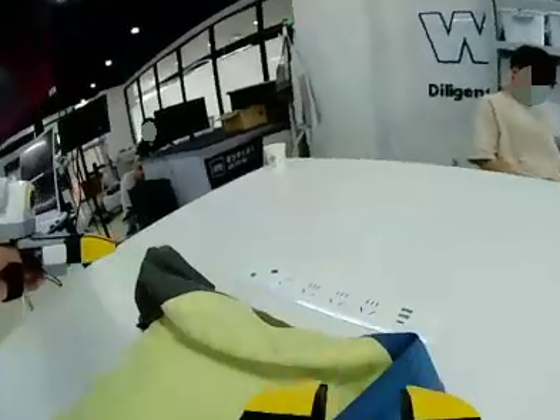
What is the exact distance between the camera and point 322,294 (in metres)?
0.368

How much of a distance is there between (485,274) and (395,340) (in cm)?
20.1

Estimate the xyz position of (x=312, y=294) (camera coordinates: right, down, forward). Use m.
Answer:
(0.040, 0.107, 0.373)

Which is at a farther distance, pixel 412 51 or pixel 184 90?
pixel 184 90

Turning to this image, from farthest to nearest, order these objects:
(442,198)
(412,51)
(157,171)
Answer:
(157,171) > (412,51) > (442,198)

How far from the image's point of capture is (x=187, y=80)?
476.9 centimetres

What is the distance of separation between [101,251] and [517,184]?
817 mm

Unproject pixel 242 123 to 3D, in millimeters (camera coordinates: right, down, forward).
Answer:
(-329, -719, 2432)

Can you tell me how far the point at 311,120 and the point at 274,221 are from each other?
2119 mm

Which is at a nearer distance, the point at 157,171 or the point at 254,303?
the point at 254,303

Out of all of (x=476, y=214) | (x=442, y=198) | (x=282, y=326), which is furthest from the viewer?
(x=442, y=198)

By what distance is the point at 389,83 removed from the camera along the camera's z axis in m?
2.279

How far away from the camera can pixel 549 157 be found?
0.921 m

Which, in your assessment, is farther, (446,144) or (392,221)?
(446,144)

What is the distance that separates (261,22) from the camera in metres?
3.443

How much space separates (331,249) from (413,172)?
0.410m

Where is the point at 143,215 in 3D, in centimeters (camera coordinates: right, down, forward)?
(-133.6, 1.5, 270.9)

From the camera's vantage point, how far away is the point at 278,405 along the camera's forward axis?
0.270 ft

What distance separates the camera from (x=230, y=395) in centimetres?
24.9

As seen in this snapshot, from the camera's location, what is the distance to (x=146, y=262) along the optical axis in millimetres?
377

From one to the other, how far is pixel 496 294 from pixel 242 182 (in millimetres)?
776

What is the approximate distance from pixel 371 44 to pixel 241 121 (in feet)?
4.007

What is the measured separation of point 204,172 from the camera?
2266mm
